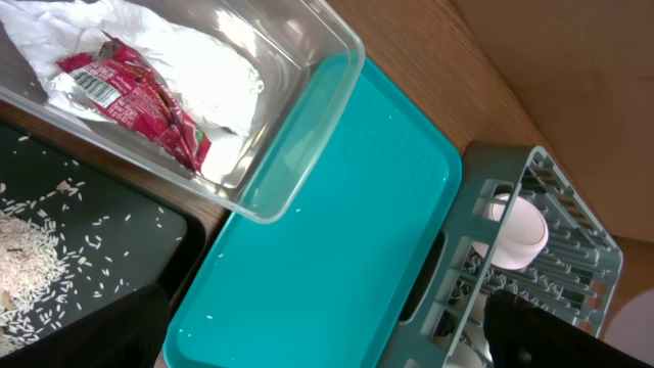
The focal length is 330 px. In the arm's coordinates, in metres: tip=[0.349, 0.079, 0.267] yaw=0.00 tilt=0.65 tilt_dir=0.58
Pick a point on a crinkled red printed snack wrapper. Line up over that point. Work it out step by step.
Crinkled red printed snack wrapper: at (121, 83)
Spot straight below the gripper: (178, 189)
Error right in the image ~ -0.044 m
Error up in the image ~ 0.089 m
Image right, in the arm's axes = (cos(yaw), sin(yaw)) = (cos(0.00), sin(0.00)) = (1.000, 0.000)
Image up, in the arm's axes = (-sin(yaw), cos(yaw)) = (0.000, 1.000)
Move = error right * image right + error up * image up = -0.044 * (1.000, 0.000) + 0.089 * (0.000, 1.000) = (-0.044, 0.089) m
Goal = tip + move = (0.349, 0.079) + (-0.044, 0.089) = (0.305, 0.168) m
Distance to move = sqrt((-0.044)**2 + 0.089**2) = 0.099 m
Already lined up (within 0.02 m)? 0.099 >= 0.02, so no
